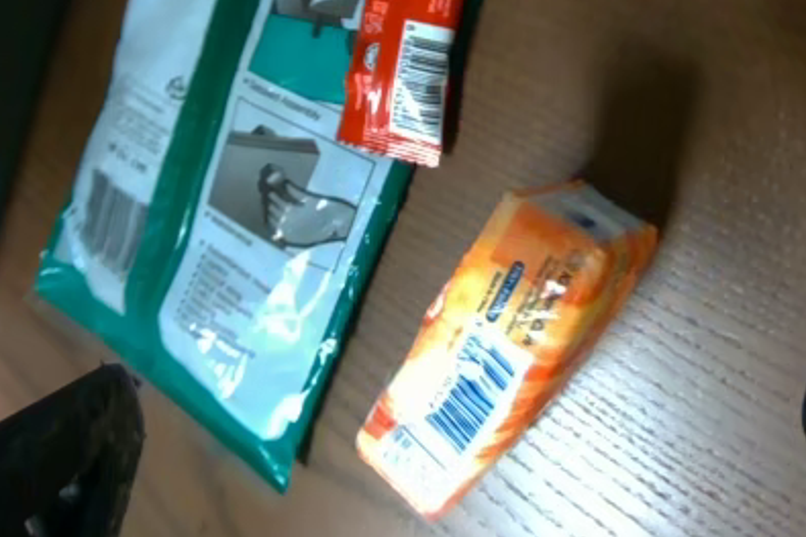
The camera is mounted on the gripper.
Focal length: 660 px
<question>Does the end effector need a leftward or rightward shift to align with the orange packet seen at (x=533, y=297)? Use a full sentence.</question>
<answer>To line up with the orange packet seen at (x=533, y=297), the gripper must shift right.</answer>
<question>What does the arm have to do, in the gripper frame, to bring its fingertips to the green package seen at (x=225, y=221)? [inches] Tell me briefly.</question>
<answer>Go 3.0 inches left, 1.3 inches down and 4.7 inches forward.</answer>
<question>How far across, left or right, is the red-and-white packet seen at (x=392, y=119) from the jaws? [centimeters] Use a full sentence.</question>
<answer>The lateral shift required before the jaws line up with the red-and-white packet seen at (x=392, y=119) is 1.9 centimeters left.</answer>
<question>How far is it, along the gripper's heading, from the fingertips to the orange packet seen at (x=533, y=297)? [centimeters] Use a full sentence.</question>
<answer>The gripper's remaining advance to be level with the orange packet seen at (x=533, y=297) is 3.8 centimeters.</answer>
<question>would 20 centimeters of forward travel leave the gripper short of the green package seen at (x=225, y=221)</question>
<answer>no</answer>
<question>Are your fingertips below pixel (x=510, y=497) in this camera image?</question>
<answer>No.</answer>
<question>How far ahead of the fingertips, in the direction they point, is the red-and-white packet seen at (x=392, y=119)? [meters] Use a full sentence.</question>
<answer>The remaining forward travel before the fingers are even with the red-and-white packet seen at (x=392, y=119) is 0.108 meters.</answer>
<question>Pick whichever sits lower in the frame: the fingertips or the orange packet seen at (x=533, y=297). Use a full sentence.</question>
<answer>The fingertips are lower in the frame.</answer>
